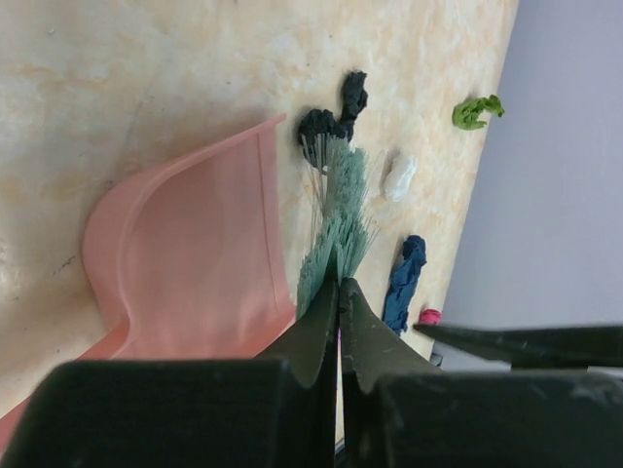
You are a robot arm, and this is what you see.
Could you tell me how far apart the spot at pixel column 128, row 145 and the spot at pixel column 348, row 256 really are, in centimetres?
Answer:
Approximately 10.9 cm.
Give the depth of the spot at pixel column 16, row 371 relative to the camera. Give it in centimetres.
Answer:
17.2 cm, roughly.
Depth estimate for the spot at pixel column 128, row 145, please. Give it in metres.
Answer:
The depth is 0.185 m.
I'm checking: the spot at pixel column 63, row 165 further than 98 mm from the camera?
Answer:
yep
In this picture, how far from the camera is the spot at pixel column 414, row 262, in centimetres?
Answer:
Estimated at 45.5 cm.
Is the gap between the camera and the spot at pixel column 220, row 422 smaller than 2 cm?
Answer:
nope
